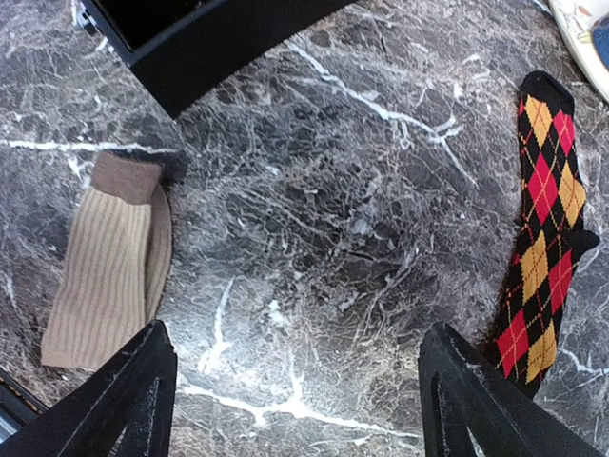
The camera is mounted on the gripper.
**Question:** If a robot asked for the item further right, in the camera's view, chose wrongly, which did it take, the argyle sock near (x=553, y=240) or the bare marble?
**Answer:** The bare marble.

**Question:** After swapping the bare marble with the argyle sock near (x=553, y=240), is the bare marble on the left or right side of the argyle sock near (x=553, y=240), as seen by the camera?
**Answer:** Right.

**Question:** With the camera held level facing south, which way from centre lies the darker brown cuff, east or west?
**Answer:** East.

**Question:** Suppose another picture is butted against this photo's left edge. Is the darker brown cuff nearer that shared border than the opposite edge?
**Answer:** Yes.

